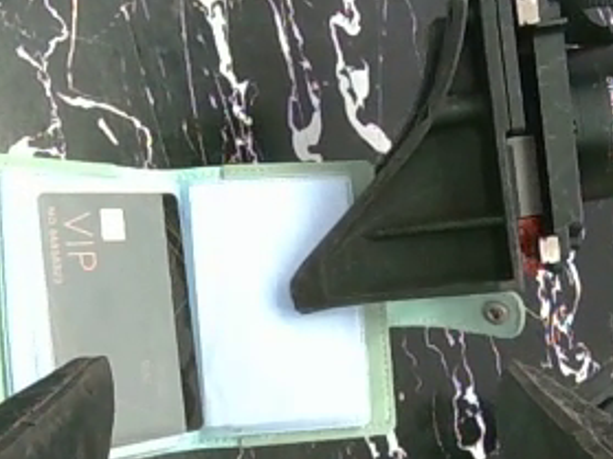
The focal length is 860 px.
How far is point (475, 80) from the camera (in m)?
0.282
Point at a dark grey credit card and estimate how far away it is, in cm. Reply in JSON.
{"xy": [113, 244], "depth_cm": 29.2}
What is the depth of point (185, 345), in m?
0.306
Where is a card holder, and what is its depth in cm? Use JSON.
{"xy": [249, 216], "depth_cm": 31.6}
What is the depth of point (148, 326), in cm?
29.7
